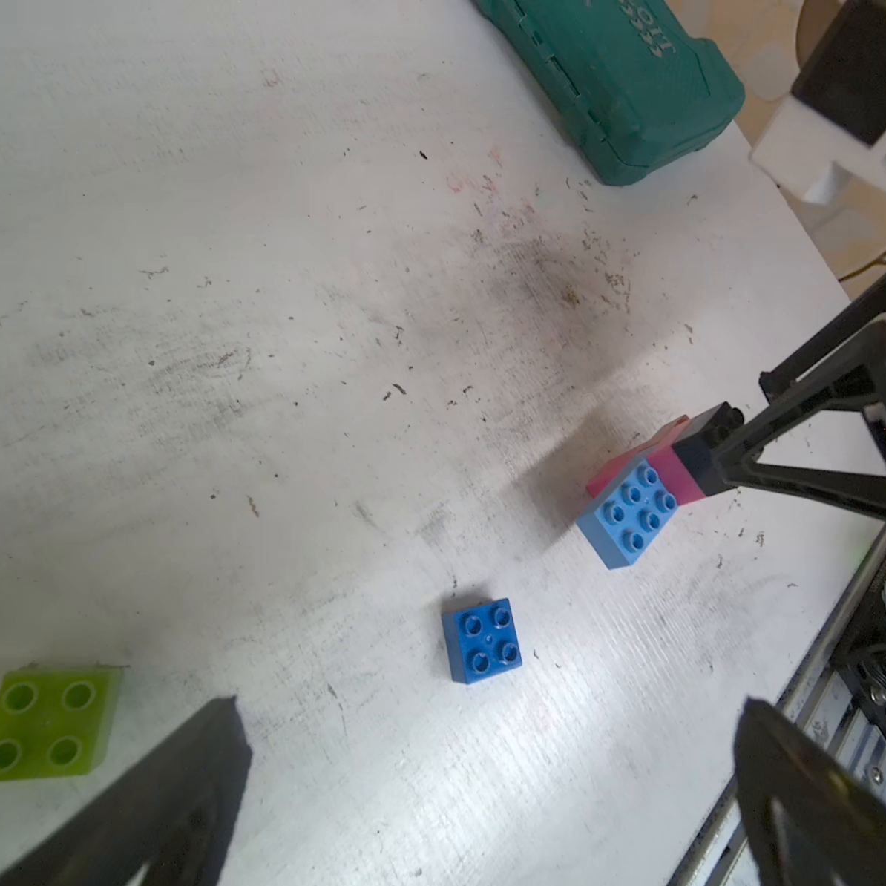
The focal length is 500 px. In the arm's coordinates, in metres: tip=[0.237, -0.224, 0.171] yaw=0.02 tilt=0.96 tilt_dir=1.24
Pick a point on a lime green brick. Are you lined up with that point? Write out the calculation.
Lime green brick: pixel (54, 709)
Where the gripper would land, going straight down: (341, 696)
Offset right in the image ~ -0.101 m
Offset up in the image ~ -0.001 m
Image right, in the arm's axes = (cos(yaw), sin(yaw)) = (cos(0.02), sin(0.02)) = (1.000, 0.020)
Image up, in the arm's axes = (-sin(yaw), cos(yaw)) = (-0.020, 1.000)
Move = offset right * image right + offset up * image up = -0.101 * (1.000, 0.020) + (-0.001) * (-0.020, 1.000) = (-0.101, -0.003) m
Goal = tip + move = (0.237, -0.224) + (-0.101, -0.003) = (0.136, -0.227) m
Distance to move = sqrt((-0.101)**2 + (-0.003)**2) = 0.101 m
Lined up (within 0.02 m)? 0.101 >= 0.02, so no
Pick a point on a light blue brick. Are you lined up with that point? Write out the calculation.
Light blue brick: pixel (622, 521)
Where the gripper would land, going straight down: (341, 696)
Offset right in the image ~ 0.120 m
Offset up in the image ~ 0.075 m
Image right, in the arm's axes = (cos(yaw), sin(yaw)) = (cos(0.02), sin(0.02)) = (1.000, 0.020)
Image up, in the arm's axes = (-sin(yaw), cos(yaw)) = (-0.020, 1.000)
Move = offset right * image right + offset up * image up = 0.120 * (1.000, 0.020) + 0.075 * (-0.020, 1.000) = (0.118, 0.077) m
Goal = tip + move = (0.237, -0.224) + (0.118, 0.077) = (0.355, -0.147) m
Distance to move = sqrt(0.118**2 + 0.077**2) = 0.141 m
Lined up (within 0.02 m)? 0.141 >= 0.02, so no
